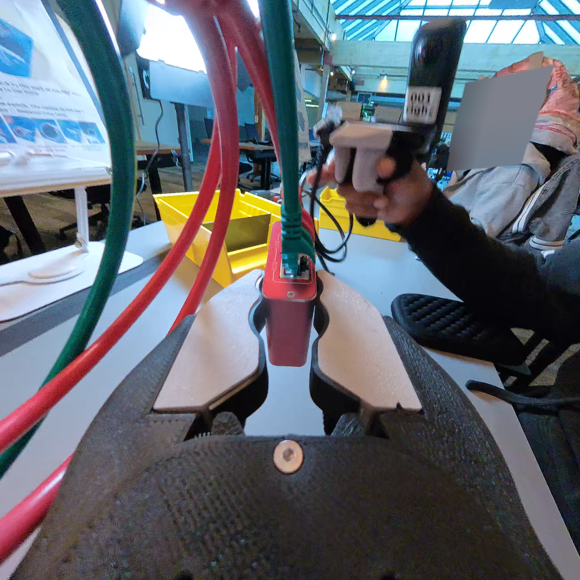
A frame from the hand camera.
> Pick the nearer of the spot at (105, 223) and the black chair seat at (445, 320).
The black chair seat at (445, 320).
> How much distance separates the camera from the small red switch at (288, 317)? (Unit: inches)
4.2 in.
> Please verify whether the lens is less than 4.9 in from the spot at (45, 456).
No.
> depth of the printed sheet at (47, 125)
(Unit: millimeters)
337 mm.
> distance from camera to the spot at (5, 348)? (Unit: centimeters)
28.1 cm.
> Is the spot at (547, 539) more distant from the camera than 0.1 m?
Yes.
